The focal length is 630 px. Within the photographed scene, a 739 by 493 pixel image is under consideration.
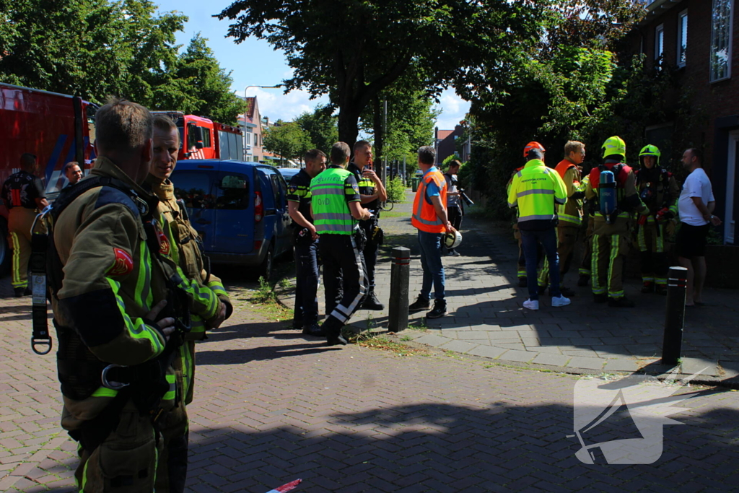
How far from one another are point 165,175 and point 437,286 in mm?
5398

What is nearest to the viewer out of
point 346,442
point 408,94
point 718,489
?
point 718,489

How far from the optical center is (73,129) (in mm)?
12883

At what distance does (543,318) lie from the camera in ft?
25.3

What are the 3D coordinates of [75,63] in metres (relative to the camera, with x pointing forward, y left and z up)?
(21.97, 10.24, 6.38)

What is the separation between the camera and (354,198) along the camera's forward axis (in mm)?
6566

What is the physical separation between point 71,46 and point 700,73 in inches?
773

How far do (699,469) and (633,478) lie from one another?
0.43m

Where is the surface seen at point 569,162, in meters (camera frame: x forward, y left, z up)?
(8.95, -2.83, 1.20)

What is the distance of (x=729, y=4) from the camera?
12.5 m

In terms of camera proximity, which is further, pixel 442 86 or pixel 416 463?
pixel 442 86

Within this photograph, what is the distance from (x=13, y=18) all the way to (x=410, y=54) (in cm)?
1399

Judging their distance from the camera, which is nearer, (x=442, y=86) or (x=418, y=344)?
(x=418, y=344)

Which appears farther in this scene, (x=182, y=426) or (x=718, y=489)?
(x=718, y=489)

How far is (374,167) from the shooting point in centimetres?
2967

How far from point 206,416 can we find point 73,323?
114 inches

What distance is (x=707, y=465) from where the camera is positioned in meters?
3.79

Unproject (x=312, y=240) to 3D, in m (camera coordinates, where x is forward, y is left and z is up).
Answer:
(7.21, 0.65, 0.07)

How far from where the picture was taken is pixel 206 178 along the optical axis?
32.3 feet

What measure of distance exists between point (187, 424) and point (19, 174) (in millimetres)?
7825

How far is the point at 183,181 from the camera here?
9938mm

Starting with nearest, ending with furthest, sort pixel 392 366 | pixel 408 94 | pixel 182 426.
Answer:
pixel 182 426, pixel 392 366, pixel 408 94

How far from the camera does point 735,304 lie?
26.8ft
